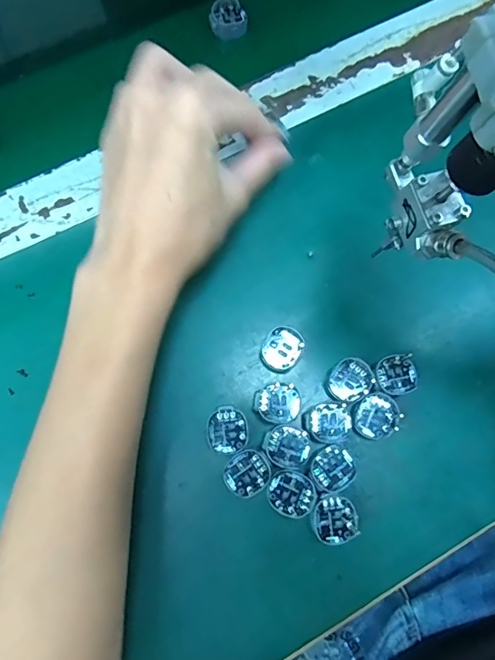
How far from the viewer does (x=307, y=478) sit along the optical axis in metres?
0.26

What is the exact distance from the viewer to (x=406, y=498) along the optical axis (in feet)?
0.90

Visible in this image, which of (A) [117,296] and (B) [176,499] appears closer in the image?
(A) [117,296]

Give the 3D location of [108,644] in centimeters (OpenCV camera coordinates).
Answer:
(-6.1, 13.8, 19.4)

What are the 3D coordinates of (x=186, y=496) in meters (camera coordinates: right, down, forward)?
(-0.037, 0.101, 0.268)

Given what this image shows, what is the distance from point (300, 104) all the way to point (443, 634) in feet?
1.60

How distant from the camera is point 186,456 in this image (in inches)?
10.70

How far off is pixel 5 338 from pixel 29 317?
0.02 m

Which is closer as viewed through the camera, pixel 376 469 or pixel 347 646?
pixel 376 469

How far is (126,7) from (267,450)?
26.84 inches

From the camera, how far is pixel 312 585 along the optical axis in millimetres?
257

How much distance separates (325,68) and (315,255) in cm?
15.2

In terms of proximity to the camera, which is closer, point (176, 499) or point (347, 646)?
point (176, 499)

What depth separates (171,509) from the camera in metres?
0.27

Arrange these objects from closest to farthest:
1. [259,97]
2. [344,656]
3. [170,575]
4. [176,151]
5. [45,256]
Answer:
[176,151] → [170,575] → [45,256] → [259,97] → [344,656]

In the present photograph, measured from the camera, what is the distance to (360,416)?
0.27 m

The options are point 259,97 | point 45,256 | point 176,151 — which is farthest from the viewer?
point 259,97

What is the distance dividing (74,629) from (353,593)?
6.14 inches

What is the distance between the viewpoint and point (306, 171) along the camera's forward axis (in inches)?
12.61

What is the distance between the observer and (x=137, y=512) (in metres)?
0.26

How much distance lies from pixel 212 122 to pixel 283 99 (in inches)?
5.39

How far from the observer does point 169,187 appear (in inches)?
8.64

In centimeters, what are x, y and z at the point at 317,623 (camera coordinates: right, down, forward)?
(4.0, 16.8, 25.3)
